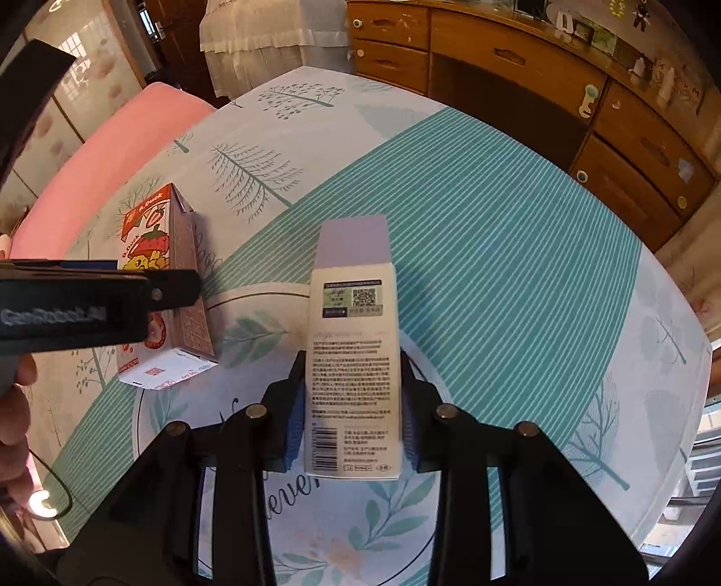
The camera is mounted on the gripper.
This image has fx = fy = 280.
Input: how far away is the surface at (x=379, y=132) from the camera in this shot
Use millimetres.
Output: Close to 213 millimetres.
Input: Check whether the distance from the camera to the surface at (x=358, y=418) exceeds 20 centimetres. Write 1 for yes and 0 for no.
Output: 0
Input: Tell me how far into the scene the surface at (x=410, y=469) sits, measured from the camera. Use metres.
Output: It's about 0.11 metres away.
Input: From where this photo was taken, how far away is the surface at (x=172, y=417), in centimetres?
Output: I'd estimate 13 centimetres.
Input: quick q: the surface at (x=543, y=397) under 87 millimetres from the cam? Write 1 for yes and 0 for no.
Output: 0
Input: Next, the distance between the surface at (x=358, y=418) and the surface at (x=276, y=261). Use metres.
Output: Looks like 0.11 metres.
